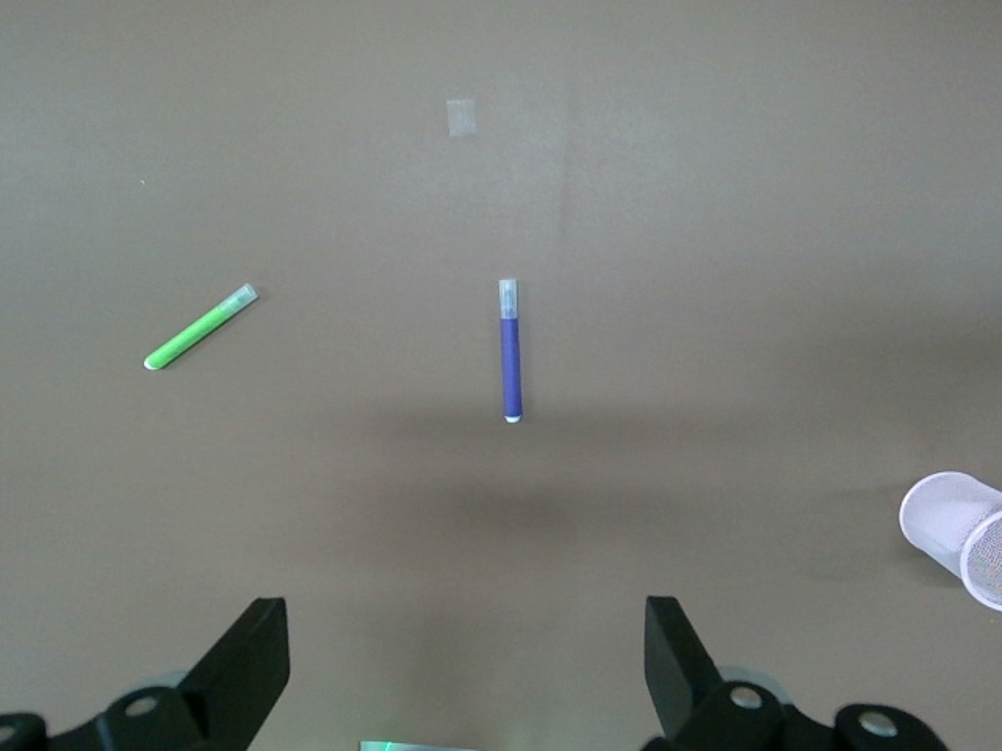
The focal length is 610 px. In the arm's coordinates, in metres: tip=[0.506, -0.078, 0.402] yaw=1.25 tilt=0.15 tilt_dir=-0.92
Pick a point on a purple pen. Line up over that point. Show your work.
Purple pen: at (509, 349)
Spot straight below the gripper: (531, 356)
Offset right in the picture ≈ -0.020 m
Offset up in the picture ≈ 0.008 m
Picture right, in the arm's axes = (cos(yaw), sin(yaw)) = (cos(1.25), sin(1.25)) = (0.315, 0.949)
Picture up, in the arm's axes = (-sin(yaw), cos(yaw)) = (-0.949, 0.315)
Move = offset right * picture right + offset up * picture up = -0.020 * (0.315, 0.949) + 0.008 * (-0.949, 0.315) = (-0.014, -0.016) m
New position = tip + move = (0.506, -0.078) + (-0.014, -0.016) = (0.492, -0.094) m
Distance to move = sqrt((-0.014)^2 + (-0.016)^2) = 0.021 m
Lined up to begin with (within 0.02 m)? 0.021 >= 0.02, so no
